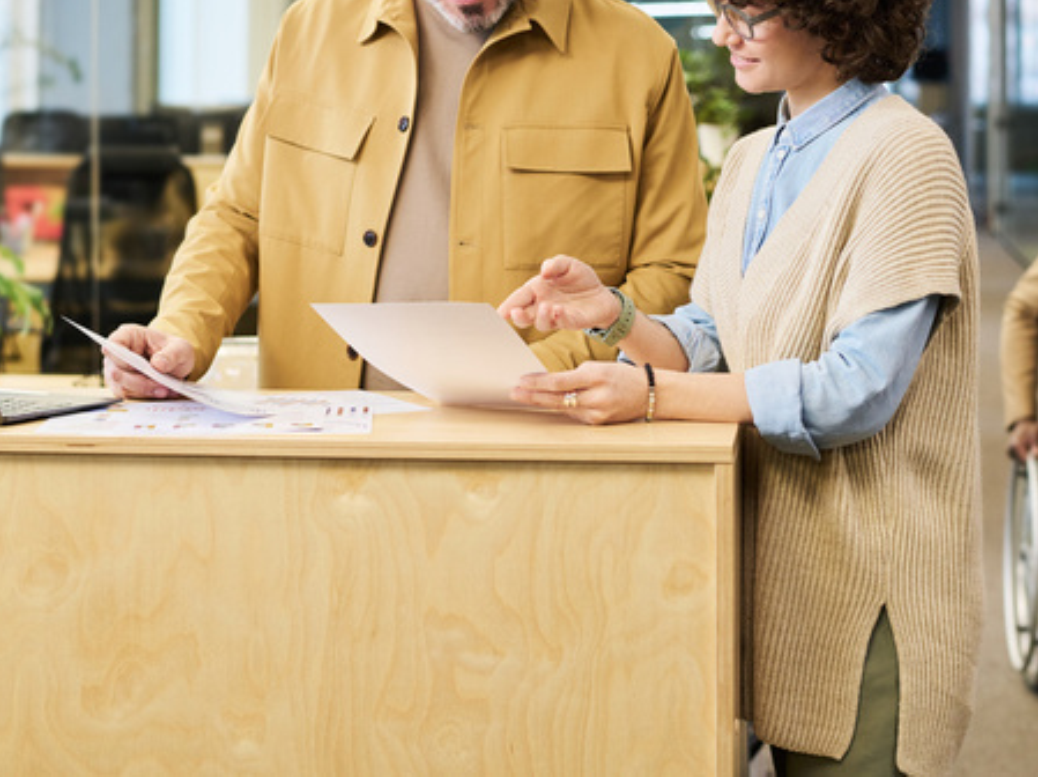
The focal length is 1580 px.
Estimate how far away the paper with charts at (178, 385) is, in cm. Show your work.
Edges: (61, 318), (306, 405)
True span ≈ 28.5 cm
Span in pixels = √((306 - 61)² + (405 - 318)²) = 260 px
Depth = focal length × true span / span in pixels = 1580 × 28.5 / 260 = 173.2 cm
